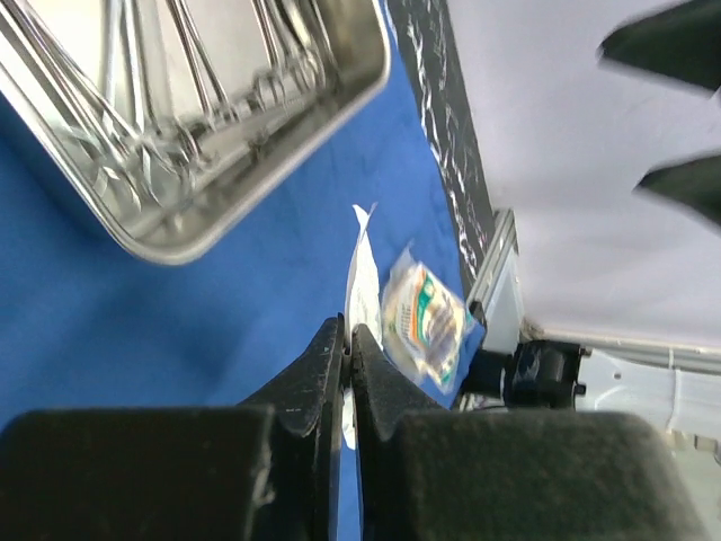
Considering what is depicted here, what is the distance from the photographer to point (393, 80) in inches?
15.30

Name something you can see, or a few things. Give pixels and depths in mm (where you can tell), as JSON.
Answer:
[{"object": "tray", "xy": [227, 191]}, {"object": "thin packet", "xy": [362, 271], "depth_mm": 149}]

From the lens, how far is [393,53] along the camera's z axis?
388mm

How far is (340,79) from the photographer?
1.061 ft

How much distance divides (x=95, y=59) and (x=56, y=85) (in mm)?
22

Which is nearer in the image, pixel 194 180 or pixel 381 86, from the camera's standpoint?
pixel 194 180

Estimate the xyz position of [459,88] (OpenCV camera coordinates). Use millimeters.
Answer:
(131, -227, 540)

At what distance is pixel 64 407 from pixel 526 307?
815 millimetres

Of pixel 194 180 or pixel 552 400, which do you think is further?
pixel 552 400

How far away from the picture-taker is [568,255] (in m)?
0.739

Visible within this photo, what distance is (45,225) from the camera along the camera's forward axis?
17.5cm

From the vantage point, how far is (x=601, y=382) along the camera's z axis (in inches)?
18.22

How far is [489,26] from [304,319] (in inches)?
18.36

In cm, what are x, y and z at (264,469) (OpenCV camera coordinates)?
(-0.7, 1.6, 3.7)

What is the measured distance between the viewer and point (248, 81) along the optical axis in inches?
10.18

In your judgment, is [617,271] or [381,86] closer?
[381,86]

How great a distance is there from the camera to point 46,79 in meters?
0.174

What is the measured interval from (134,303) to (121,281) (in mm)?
13
